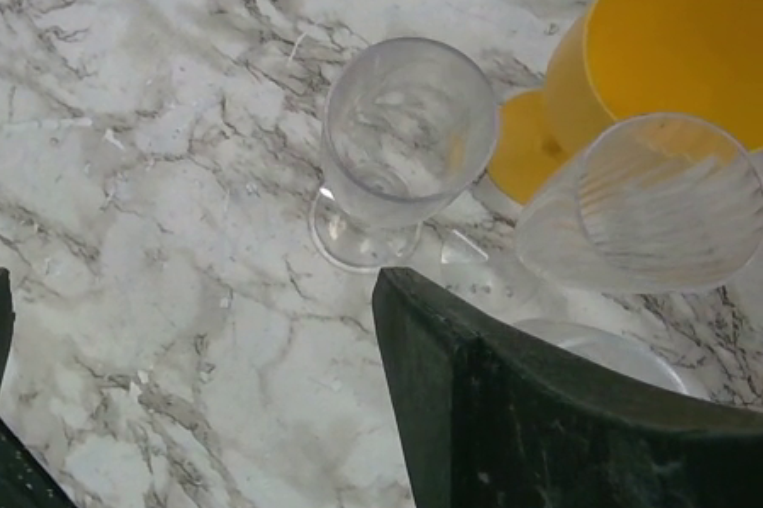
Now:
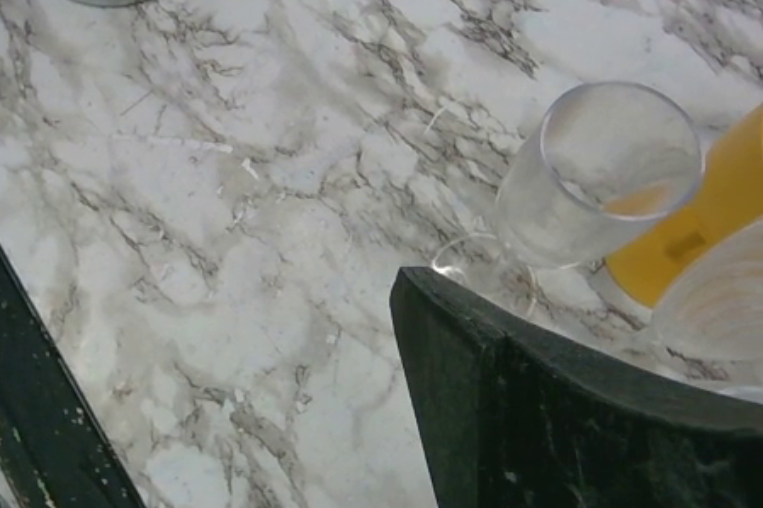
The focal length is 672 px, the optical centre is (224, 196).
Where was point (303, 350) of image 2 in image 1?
[198, 319]
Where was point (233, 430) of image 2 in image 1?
[143, 412]
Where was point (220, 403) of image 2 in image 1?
[125, 388]
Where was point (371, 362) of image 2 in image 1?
[267, 318]
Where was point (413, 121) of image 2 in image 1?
[274, 55]
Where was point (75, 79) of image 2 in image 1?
out of view
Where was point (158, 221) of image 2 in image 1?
[31, 214]
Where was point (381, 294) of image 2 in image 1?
[267, 247]
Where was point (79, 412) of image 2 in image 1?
out of view
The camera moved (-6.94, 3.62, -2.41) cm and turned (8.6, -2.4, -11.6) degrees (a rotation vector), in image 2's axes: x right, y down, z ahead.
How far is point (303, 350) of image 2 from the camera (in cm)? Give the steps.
In image 1: (198, 319)
Lens distortion: small
Without the rotation = (198, 319) rotated by (-8.6, 2.4, 11.6) degrees = (190, 421)
Disparity in x = 190 - 303 = -113 px
Pixels from centre = 190 - 224 = -34 px
Depth = (focal length * move right - pixels from centre * move ahead) / disparity = (672 * (-6.94) - (-34) * (-2.41)) / (-113) = (-4663.68 - 81.94) / (-113) = -4745.62 / (-113) = 42.0 cm
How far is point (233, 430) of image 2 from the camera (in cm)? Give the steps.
In image 1: (143, 412)
Lens distortion: small
Without the rotation = (143, 412) rotated by (-8.6, 2.4, 11.6) degrees = (113, 508)
Disparity in x = 113 - 233 = -120 px
Pixels from centre = 113 - 224 = -111 px
Depth = (focal length * move right - pixels from centre * move ahead) / disparity = (672 * (-6.94) - (-111) * (-2.41)) / (-120) = (-4663.68 - 267.51) / (-120) = -4931.19 / (-120) = 41.1 cm
